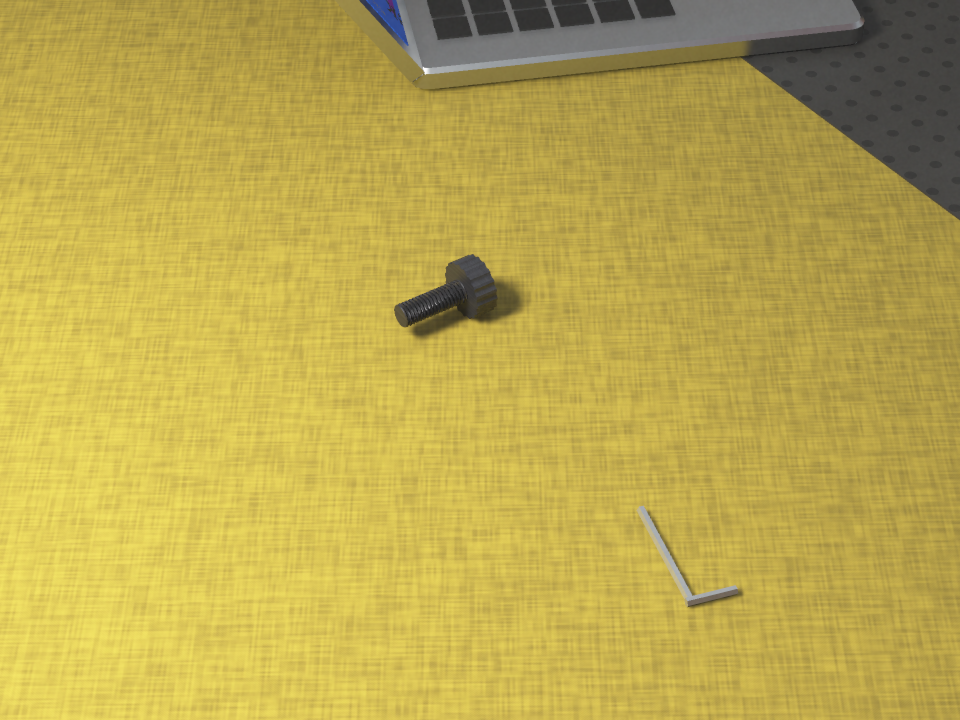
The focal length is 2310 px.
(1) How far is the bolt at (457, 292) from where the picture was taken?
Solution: roughly 0.908m
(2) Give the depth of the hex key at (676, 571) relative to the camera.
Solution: roughly 0.806m
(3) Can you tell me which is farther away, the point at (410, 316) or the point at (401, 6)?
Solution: the point at (401, 6)
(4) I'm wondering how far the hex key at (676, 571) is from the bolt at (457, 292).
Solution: roughly 0.163m
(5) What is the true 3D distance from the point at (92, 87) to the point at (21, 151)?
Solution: roughly 0.056m
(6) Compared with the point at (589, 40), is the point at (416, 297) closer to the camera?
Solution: yes
